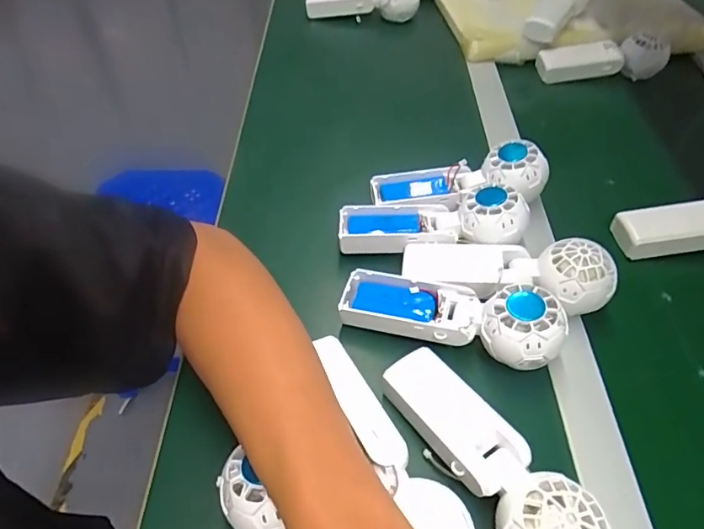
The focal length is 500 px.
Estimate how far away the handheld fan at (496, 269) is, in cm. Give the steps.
Endpoints: (401, 275), (617, 275)
Actual size ~ 18.9 cm
Apparent size = 617 - 401 = 216 px
Depth = focal length * actual size / apparent size = 500 * 18.9 / 216 = 43.8 cm
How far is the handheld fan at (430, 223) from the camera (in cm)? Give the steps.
Endpoints: (338, 228), (530, 212)
Actual size ~ 18.2 cm
Apparent size = sqrt((530 - 338)**2 + (228 - 212)**2) = 193 px
Depth = focal length * actual size / apparent size = 500 * 18.2 / 193 = 47.2 cm
